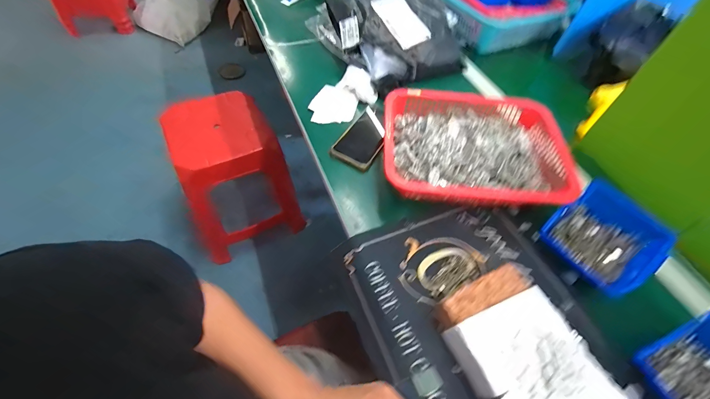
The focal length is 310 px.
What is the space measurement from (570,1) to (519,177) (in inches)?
26.93

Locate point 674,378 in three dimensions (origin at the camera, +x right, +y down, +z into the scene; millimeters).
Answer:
(378, 211, 362)

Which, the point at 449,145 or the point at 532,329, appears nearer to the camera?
the point at 532,329

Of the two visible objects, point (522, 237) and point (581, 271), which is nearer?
point (581, 271)

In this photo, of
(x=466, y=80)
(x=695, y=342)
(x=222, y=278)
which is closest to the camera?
(x=695, y=342)

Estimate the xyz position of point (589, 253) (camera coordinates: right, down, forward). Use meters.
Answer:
(0.334, 0.077, 0.438)

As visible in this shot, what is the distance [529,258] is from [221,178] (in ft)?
2.658

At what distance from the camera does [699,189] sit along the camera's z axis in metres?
0.616

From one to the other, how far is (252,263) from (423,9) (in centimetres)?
103.7

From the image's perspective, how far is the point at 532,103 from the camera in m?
0.554

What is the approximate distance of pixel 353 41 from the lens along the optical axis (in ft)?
2.146

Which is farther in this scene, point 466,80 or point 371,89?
point 466,80

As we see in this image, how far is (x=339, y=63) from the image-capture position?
2.644 ft

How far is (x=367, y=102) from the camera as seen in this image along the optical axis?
61.1 centimetres

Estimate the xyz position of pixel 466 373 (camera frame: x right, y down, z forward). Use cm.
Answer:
(13.2, 20.6, 36.2)

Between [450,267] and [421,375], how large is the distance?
144 millimetres

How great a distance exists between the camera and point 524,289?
14.63 inches

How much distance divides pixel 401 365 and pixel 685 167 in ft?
2.437

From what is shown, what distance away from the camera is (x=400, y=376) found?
1.190ft

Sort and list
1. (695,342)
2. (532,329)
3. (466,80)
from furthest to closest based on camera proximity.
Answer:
(466,80) → (695,342) → (532,329)

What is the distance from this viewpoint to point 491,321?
35.0 centimetres

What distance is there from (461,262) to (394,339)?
0.472 feet

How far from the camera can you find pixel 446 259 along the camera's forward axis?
17.25 inches
